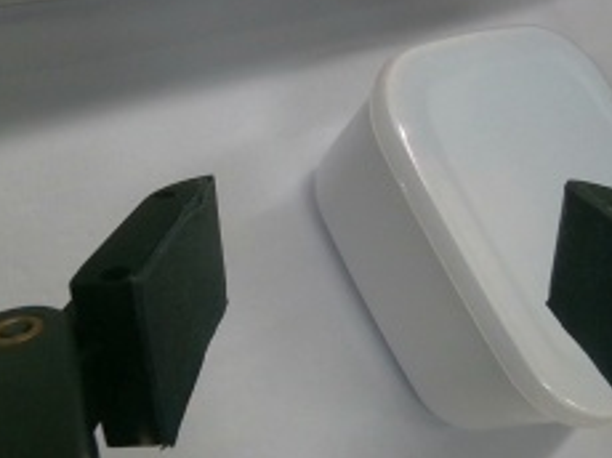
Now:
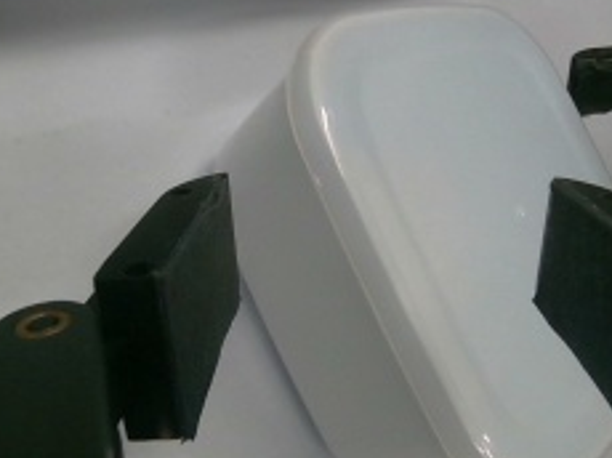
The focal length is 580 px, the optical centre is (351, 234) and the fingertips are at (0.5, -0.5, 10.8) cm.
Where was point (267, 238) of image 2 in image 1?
[363, 232]
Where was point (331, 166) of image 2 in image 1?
[412, 173]
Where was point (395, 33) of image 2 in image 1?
[454, 57]
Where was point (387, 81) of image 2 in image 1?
[450, 97]
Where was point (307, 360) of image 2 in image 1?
[401, 330]
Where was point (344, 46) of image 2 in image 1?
[415, 70]
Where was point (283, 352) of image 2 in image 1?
[381, 326]
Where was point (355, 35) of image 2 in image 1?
[423, 61]
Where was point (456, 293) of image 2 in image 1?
[519, 266]
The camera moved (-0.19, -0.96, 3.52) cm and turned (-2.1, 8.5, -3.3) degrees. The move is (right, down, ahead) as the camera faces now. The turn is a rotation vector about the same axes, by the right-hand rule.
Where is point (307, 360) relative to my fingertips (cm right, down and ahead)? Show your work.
In image 1: (401, 330)
Lens distortion: small
Without the rotation = (401, 330) rotated by (2.1, -8.5, 3.3) degrees = (310, 308)
Disparity in y = 308 − 360 = -52 px
Pixels from centre = 308 − 234 = 74 px
Depth = (focal length × move down − pixels from centre × move ahead) ÷ disparity = (580 × (-0.96) − 74 × 3.52) ÷ (-52) = (-556.8 − 260.48) ÷ (-52) = -817.28 ÷ (-52) = 15.7 cm
Right of the camera = (x − centre x) × depth ÷ focal length = (307 − 351) × 15.7 ÷ 580 = -1.2 cm
Down from the camera = (y − centre y) × depth ÷ focal length = (360 − 234) × 15.7 ÷ 580 = 3.4 cm
From the fingertips = (right, down, depth) − fingertips = (-1.2, 3.4, 15.7) − (0.5, -0.5, 10.8) = (-1.7, 3.9, 4.9) cm
Between the fingers? no
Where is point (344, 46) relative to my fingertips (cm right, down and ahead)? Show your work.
In image 1: (415, 70)
Lens distortion: small
Without the rotation = (415, 70) rotated by (2.1, -8.5, 3.3) degrees = (339, 49)
Disparity in x = 339 − 344 = -5 px, too small to triangulate
Depth ≈ 13.2 cm
Right of the camera = (x − centre x) × depth ÷ focal length = (344 − 351) × 13.2 ÷ 580 = -0.2 cm
Down from the camera = (y − centre y) × depth ÷ focal length = (46 − 234) × 13.2 ÷ 580 = -4.3 cm
From the fingertips = (right, down, depth) − fingertips = (-0.2, -4.3, 13.2) − (0.5, -0.5, 10.8) = (-0.7, -3.8, 2.4) cm
Between the fingers? no
